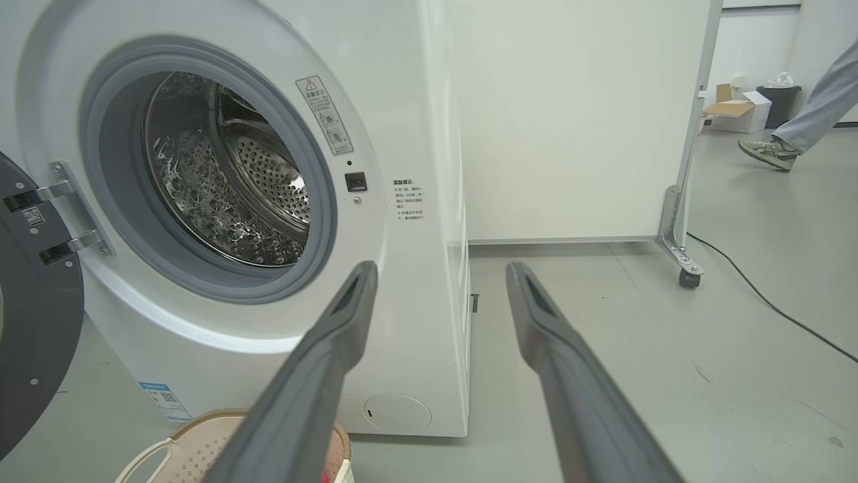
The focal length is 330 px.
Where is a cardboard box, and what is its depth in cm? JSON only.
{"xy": [740, 115], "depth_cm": 248.2}
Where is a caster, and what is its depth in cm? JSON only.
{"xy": [689, 280], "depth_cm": 86.6}
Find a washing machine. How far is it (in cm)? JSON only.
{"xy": [230, 129], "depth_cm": 69.9}
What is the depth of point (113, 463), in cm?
60.1
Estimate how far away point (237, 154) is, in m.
0.72
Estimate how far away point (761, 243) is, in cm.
102.8
